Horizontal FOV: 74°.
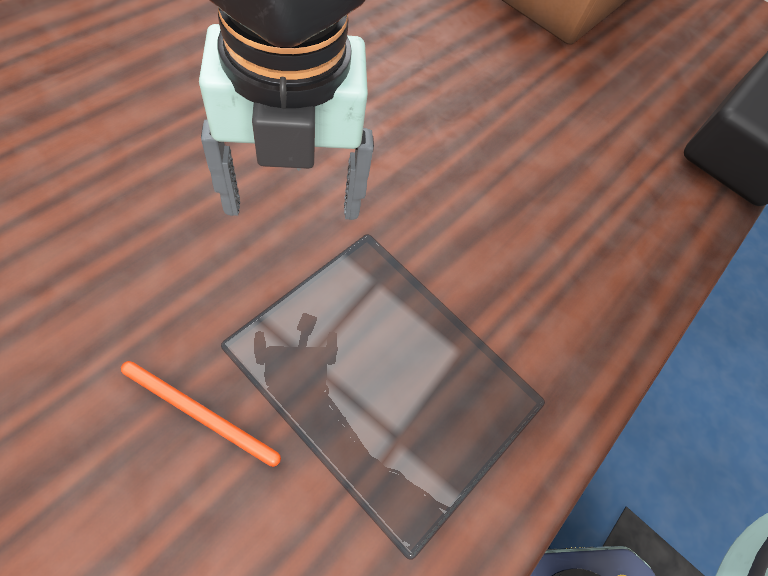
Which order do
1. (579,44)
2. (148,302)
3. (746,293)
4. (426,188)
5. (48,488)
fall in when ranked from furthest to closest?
1. (746,293)
2. (579,44)
3. (426,188)
4. (148,302)
5. (48,488)

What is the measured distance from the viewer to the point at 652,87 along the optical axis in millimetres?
768

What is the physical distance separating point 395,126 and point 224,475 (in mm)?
457

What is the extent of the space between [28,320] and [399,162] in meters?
0.43

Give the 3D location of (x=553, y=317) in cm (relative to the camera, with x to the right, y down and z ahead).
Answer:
(18.7, 3.3, 56.0)

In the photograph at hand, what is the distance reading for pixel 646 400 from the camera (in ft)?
4.53

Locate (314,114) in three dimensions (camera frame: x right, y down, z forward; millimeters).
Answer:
(-36, -90, 264)

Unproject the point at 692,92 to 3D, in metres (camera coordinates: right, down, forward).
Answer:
(0.472, -0.299, 0.776)

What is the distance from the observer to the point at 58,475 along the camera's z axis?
16.65 inches

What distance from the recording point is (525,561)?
44.4 centimetres

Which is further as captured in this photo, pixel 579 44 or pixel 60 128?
pixel 579 44

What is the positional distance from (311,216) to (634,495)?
45.15 inches

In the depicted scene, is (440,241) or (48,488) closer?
(48,488)

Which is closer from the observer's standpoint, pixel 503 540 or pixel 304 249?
pixel 503 540

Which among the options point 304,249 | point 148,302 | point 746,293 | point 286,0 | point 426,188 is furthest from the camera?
point 746,293

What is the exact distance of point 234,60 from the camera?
9.98 inches

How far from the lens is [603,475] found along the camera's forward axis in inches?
49.96

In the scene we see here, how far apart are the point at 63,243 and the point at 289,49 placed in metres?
0.41

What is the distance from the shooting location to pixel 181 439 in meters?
0.45

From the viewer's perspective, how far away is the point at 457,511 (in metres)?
0.46

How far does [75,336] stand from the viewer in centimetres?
47.7

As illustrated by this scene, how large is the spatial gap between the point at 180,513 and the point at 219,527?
0.114ft

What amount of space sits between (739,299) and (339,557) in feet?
5.38
